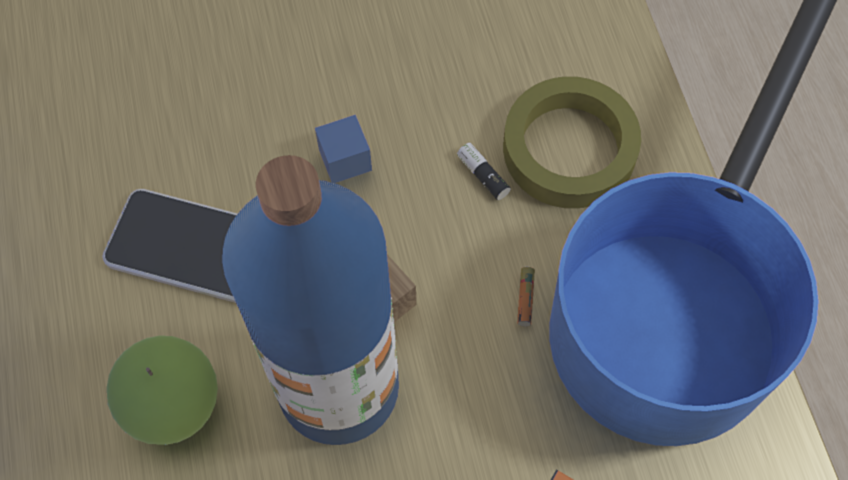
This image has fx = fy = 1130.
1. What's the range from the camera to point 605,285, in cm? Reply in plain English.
84.5 cm or so.
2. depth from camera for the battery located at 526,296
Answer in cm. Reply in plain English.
The depth is 83.5 cm.
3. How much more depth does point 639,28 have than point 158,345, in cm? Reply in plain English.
18.3 cm.
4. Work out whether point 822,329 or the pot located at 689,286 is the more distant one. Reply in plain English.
Point 822,329 is the more distant one.
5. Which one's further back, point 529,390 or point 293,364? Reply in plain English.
The more distant is point 529,390.
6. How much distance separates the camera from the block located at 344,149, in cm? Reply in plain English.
The camera is 86.3 cm from the block located at 344,149.
